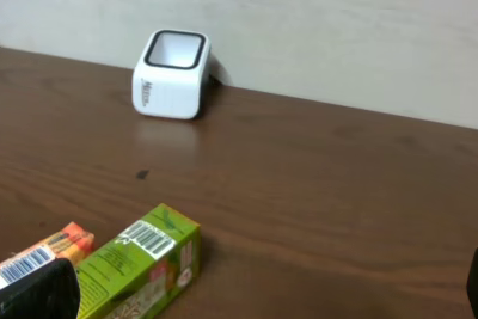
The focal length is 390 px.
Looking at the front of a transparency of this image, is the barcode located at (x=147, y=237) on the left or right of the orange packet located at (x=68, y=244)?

right

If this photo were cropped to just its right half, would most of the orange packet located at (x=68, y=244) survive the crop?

no

